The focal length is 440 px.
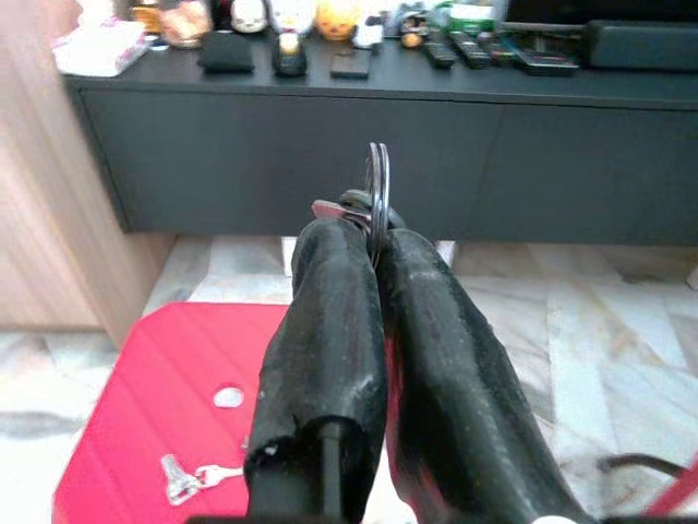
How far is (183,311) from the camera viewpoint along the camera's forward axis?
532mm

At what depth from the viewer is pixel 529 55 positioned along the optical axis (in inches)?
36.29

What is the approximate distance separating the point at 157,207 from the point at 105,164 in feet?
0.434

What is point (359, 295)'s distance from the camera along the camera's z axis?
0.062m

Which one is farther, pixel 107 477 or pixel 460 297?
pixel 107 477

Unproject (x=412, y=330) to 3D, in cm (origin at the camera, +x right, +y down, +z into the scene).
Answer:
(0.9, 1.0, 6.1)

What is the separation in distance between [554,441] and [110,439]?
828 millimetres

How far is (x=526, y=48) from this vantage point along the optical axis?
3.145 ft

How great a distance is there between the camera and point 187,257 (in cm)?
129.0

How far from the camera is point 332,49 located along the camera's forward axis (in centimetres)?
95.5

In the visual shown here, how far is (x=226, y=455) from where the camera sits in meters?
0.398

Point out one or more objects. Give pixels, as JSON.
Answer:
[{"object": "metal key ring", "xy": [378, 180]}]

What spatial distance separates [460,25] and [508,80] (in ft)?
0.901

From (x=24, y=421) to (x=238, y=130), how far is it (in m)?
0.732

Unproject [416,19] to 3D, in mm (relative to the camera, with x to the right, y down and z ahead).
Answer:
(162, -539, 994)

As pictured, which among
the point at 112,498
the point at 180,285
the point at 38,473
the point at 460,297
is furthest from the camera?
the point at 180,285

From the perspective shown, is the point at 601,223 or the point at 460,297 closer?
the point at 460,297

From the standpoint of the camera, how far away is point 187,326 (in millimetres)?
515
